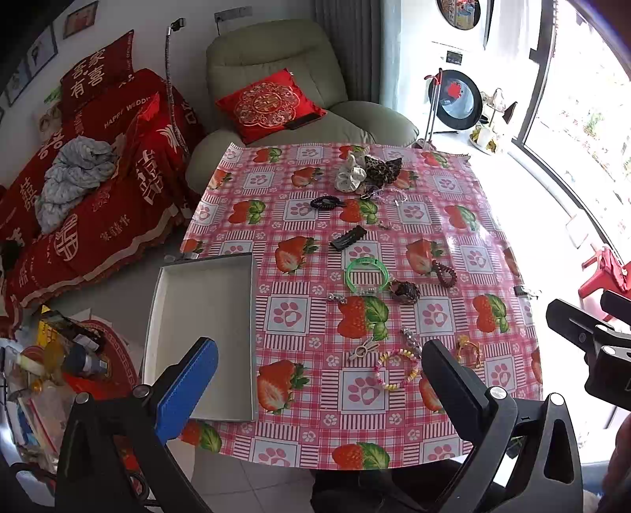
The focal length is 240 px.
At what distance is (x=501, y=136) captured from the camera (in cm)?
149.7

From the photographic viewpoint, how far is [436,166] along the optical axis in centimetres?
60.4

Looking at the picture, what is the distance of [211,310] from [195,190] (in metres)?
0.61

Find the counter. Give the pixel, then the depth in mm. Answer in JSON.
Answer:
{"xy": [454, 190], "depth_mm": 550}

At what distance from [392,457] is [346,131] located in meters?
1.03

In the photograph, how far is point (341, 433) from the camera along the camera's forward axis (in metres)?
0.30

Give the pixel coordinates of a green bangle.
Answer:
(367, 273)

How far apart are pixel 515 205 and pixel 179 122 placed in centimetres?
232.6

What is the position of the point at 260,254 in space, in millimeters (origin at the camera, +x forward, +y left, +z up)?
(473, 114, 31)

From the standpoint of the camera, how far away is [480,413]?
5.9 cm

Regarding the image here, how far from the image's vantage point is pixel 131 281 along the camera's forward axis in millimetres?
1090

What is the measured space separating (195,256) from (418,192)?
21.34 inches

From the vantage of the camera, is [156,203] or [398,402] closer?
[398,402]

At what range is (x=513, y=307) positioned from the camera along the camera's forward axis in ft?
1.23

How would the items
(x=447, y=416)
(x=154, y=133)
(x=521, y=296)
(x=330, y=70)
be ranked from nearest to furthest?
(x=447, y=416), (x=521, y=296), (x=154, y=133), (x=330, y=70)

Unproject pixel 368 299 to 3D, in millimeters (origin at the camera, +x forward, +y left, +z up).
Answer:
(408, -86, -51)

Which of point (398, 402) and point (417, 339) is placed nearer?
point (398, 402)

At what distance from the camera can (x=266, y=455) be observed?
279 millimetres

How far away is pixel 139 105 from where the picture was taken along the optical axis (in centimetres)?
83.9
